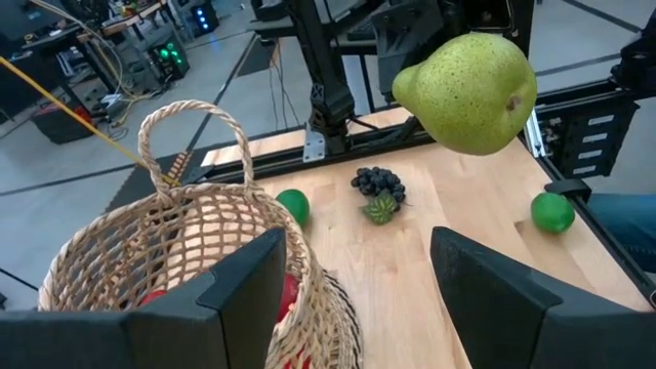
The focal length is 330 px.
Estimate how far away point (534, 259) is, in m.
0.454
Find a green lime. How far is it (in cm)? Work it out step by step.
Location: (551, 209)
Edge pixels: (552, 194), (552, 232)
Apparent size = 232 - 194 = 38 px
True size: about 5.4 cm
Depth = focal length * true size / apparent size = 330 * 5.4 / 38 = 46.9 cm
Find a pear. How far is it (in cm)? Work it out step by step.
Location: (467, 90)
Edge pixels: (435, 50), (515, 135)
Apparent size = sqrt((515 - 435)^2 + (135 - 50)^2) = 117 px
True size: about 7.2 cm
Depth = focal length * true size / apparent size = 330 * 7.2 / 117 = 20.3 cm
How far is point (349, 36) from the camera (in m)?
1.136
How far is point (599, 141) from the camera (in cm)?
69.3
